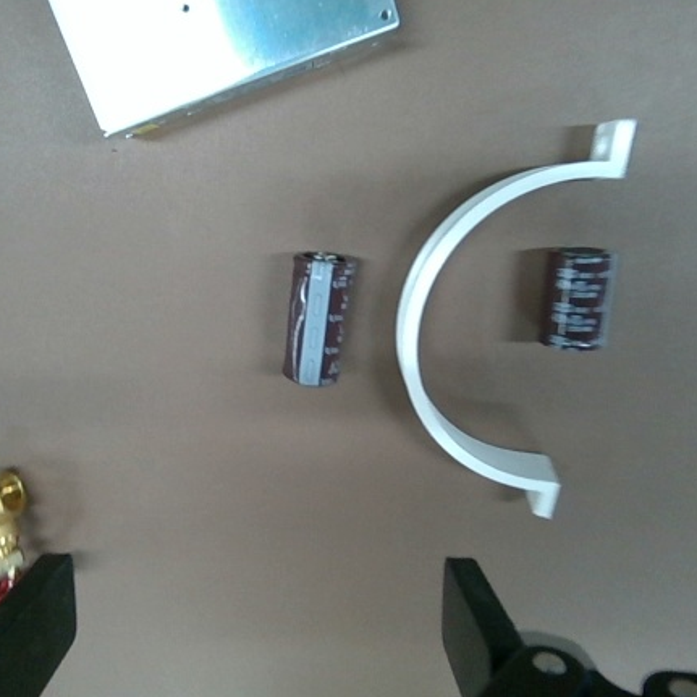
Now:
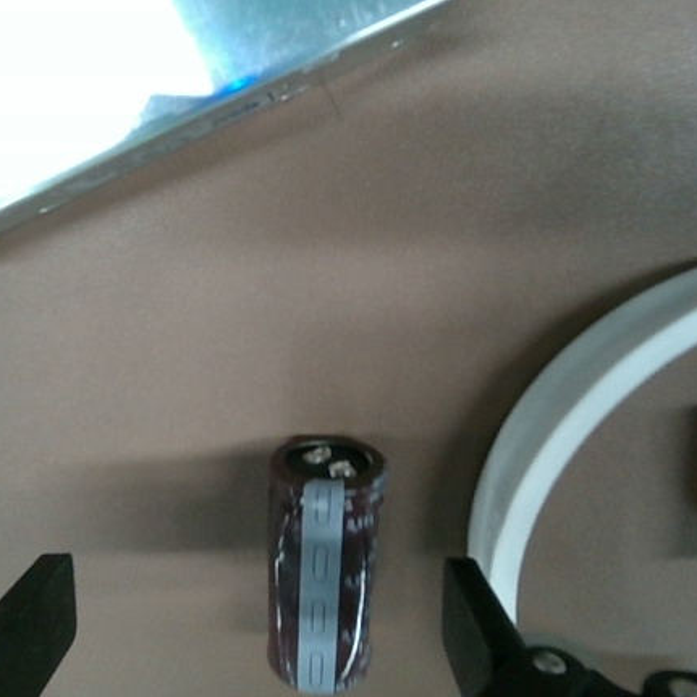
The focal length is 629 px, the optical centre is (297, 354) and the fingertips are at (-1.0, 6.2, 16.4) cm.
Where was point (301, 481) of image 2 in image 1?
[310, 260]
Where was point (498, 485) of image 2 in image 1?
[410, 284]
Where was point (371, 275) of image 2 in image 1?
[353, 165]
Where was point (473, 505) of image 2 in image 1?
[399, 302]
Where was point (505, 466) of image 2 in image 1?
[415, 274]
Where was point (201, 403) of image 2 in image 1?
[257, 227]
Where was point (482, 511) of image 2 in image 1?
[403, 303]
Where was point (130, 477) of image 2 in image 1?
[214, 266]
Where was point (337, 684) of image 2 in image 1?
[320, 380]
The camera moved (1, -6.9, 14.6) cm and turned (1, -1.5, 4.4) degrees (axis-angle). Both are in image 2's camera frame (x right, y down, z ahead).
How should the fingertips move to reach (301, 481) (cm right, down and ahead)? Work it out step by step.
In image 1: (310, 260)
Lens distortion: small
With the camera's turn undone = (310, 260) rotated by (-1, 1.5, -4.4) degrees = (320, 270)
Shift in y = 270 - 481 = -211 px
Pixels from centre = 270 - 354 = -84 px
Depth = (focal length × move down - pixels from centre × move ahead) / shift = (629 × (-6.9) - (-84) × 14.6) / (-211) = (-4340.1 - (-1226.4)) / (-211) = -3113.7 / (-211) = 14.8 cm
Right of the camera = (x - centre x) × depth / focal length = (301 - 297) × 14.8 / 629 = 0.1 cm
Down from the camera = (y - centre y) × depth / focal length = (481 - 354) × 14.8 / 629 = 3.0 cm
From the fingertips = (right, down, depth) - fingertips = (0.1, 3.0, 14.8) - (-1.0, 6.2, 16.4) = (1.1, -3.2, -1.6) cm
Is that point where the fingertips would close? no
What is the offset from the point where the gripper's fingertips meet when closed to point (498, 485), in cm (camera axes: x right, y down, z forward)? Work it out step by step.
In image 1: (410, 284)
Lens distortion: small
With the camera's turn undone = (410, 284) rotated by (-1, 1.5, -4.4) degrees = (422, 286)
Shift in y = 286 - 485 = -199 px
Pixels from centre = 286 - 354 = -68 px
Depth = (focal length × move down - pixels from centre × move ahead) / shift = (629 × (-6.9) - (-68) × 14.6) / (-199) = (-4340.1 - (-992.8)) / (-199) = -3347.3 / (-199) = 16.8 cm
Right of the camera = (x - centre x) × depth / focal length = (498 - 297) × 16.8 / 629 = 5.4 cm
Down from the camera = (y - centre y) × depth / focal length = (485 - 354) × 16.8 / 629 = 3.5 cm
From the fingertips = (right, down, depth) - fingertips = (5.4, 3.5, 16.8) - (-1.0, 6.2, 16.4) = (6.4, -2.7, 0.4) cm
Is that point where the fingertips would close? no
